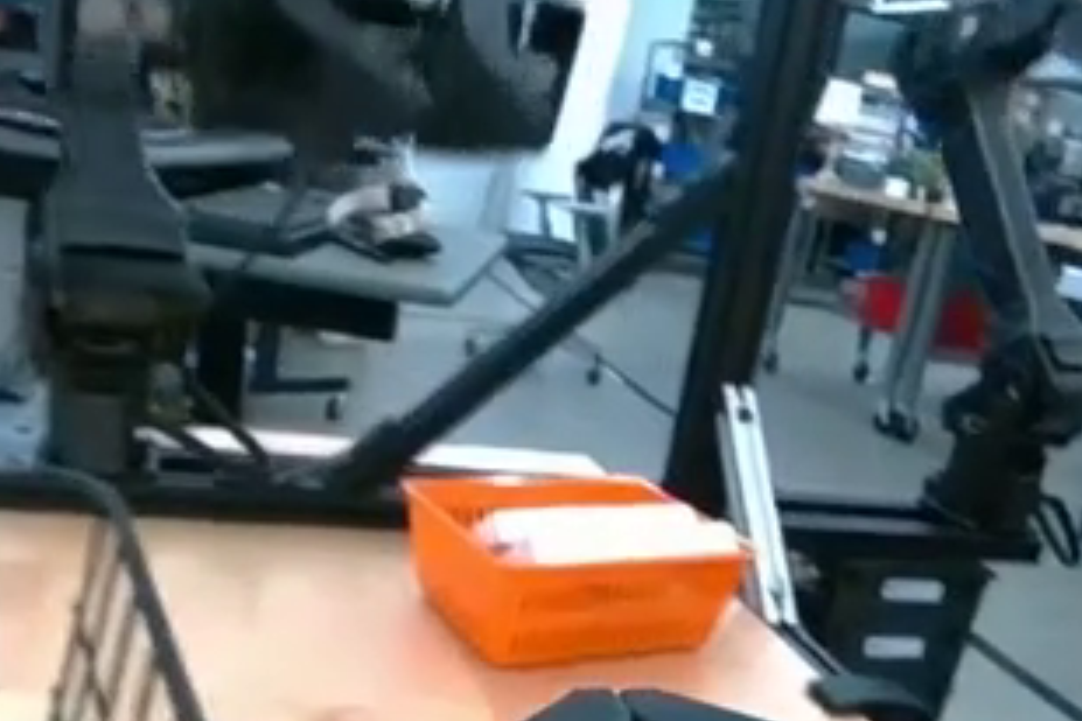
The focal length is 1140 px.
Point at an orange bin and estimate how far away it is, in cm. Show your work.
Pixel: (544, 614)
Edge pixels: (418, 572), (744, 572)
Apparent span = 744 - 418 = 326 px
True span ~ 16.3 cm
Depth = focal length * true span / apparent span = 1140 * 16.3 / 326 = 57.0 cm
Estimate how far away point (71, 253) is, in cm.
57.0
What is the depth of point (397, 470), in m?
0.67
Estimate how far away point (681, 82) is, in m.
4.28
